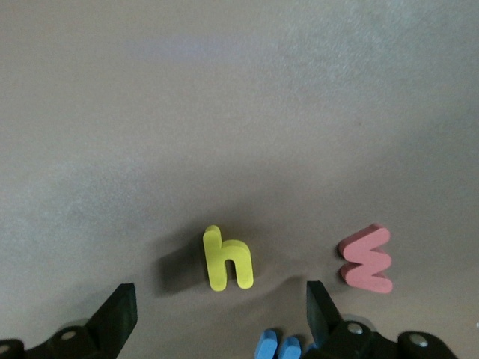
Going by the hand-eye camera, the hand must shift toward the yellow letter @ (218, 252) up.
